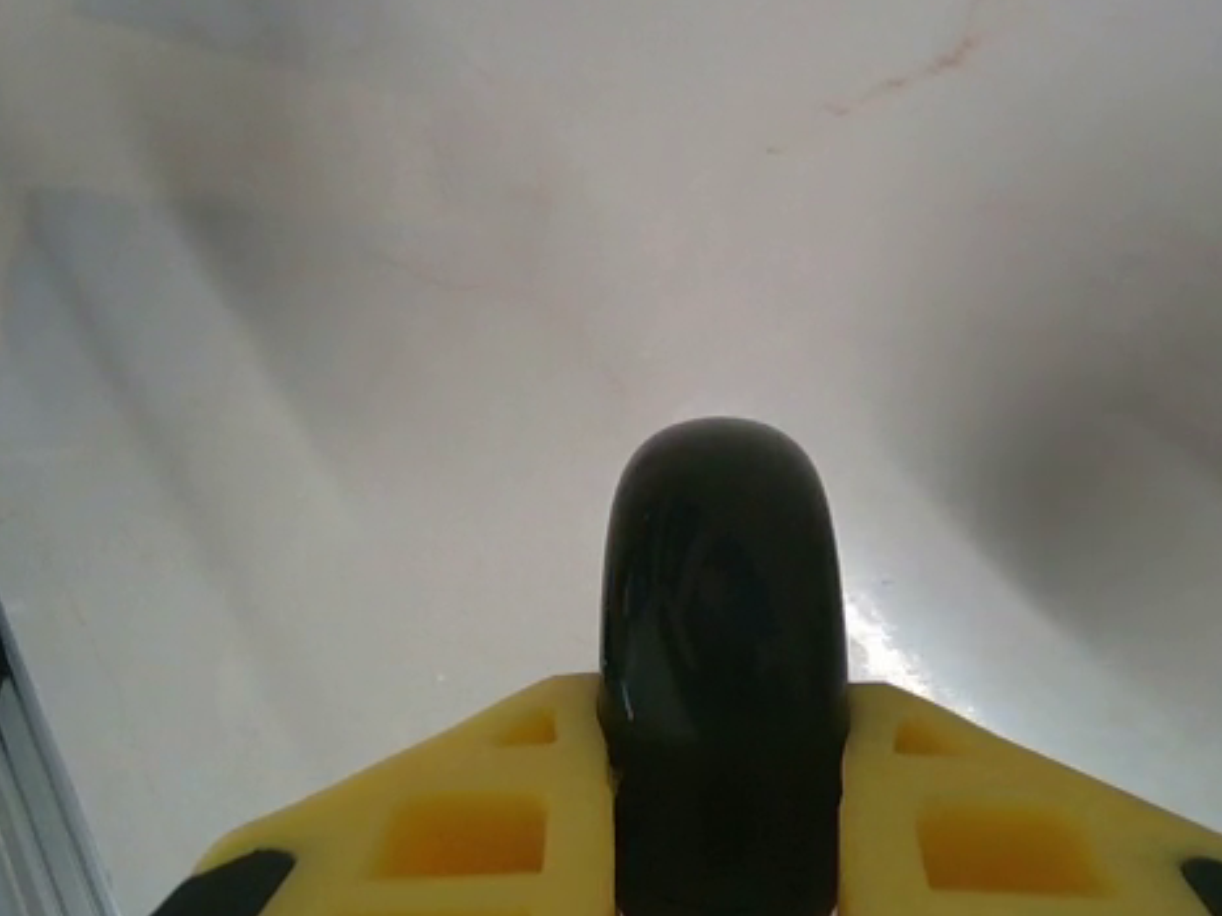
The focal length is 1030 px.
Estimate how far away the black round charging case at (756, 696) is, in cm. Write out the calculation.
Physical size ≈ 1.9 cm
Edges: (600, 696), (846, 696)
Apparent size = 846 - 600 = 246 px
Depth = focal length * physical size / apparent size = 1030 * 1.9 / 246 = 8.0 cm
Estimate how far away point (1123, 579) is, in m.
0.124
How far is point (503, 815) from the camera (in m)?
0.070
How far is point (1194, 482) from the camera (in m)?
0.119
